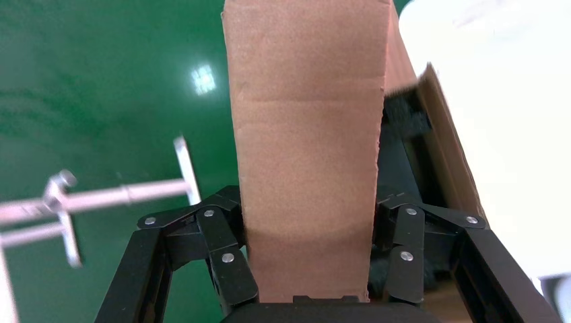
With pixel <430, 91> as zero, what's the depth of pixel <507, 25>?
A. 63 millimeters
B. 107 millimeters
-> B
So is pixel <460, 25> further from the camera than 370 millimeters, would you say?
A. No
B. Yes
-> B
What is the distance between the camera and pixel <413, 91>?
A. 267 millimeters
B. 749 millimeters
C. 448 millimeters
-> C
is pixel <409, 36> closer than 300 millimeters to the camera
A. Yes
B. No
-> B
